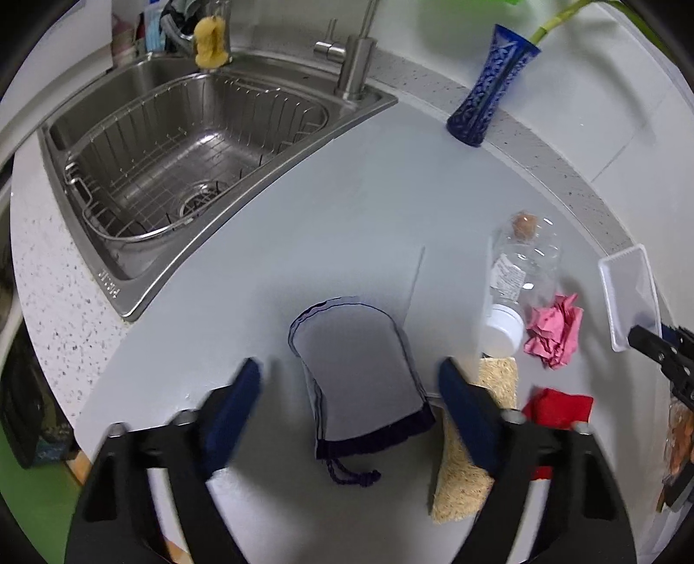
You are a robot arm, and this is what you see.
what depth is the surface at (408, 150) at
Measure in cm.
24.6 cm.
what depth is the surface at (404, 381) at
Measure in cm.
11.4 cm.
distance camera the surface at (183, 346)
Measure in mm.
129 mm.
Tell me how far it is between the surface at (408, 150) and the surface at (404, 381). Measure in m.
0.234 m.
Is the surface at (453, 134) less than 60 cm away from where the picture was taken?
Yes.
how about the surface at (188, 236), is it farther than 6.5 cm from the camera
Yes.
